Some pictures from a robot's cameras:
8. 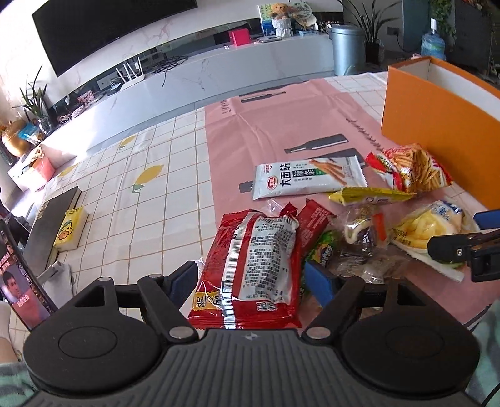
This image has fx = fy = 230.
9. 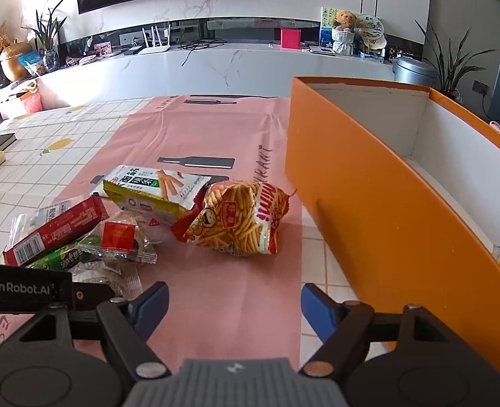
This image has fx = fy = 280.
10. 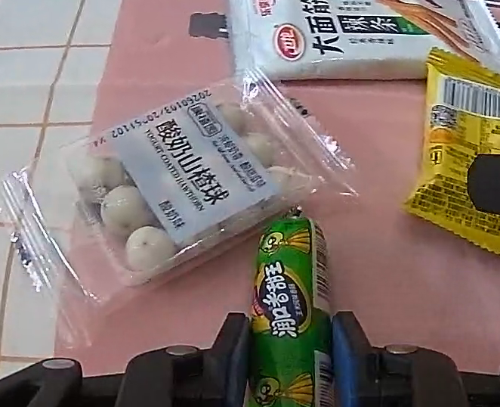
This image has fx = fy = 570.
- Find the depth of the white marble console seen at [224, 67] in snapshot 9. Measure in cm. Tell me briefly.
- Estimated at 159.3 cm.
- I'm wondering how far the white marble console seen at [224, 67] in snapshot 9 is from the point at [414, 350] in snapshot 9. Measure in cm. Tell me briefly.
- That's roughly 177.2 cm.
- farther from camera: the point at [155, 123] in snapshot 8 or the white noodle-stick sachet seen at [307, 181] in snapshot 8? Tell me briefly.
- I'd go with the point at [155, 123] in snapshot 8.
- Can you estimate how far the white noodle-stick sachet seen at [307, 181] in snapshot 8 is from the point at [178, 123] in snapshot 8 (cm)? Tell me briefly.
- The distance is about 34.5 cm.
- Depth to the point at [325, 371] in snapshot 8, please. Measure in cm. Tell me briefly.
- About 4.4 cm from the camera.
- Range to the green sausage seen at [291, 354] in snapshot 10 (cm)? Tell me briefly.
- Estimated at 14.1 cm.
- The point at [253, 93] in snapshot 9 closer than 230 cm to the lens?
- Yep.
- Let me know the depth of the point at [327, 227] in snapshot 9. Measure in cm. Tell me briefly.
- The point at [327, 227] in snapshot 9 sits about 25.4 cm away.
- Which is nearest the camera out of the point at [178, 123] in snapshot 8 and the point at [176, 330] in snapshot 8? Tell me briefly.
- The point at [176, 330] in snapshot 8 is closer to the camera.
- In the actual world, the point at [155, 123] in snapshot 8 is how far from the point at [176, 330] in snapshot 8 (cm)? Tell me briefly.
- Roughly 172.4 cm in a straight line.
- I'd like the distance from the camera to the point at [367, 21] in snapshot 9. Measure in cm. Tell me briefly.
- Somewhere near 145.5 cm.
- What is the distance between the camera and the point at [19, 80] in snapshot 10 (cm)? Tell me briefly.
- Roughly 23.4 cm from the viewpoint.
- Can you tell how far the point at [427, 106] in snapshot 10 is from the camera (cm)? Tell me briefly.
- It's 22.4 cm away.
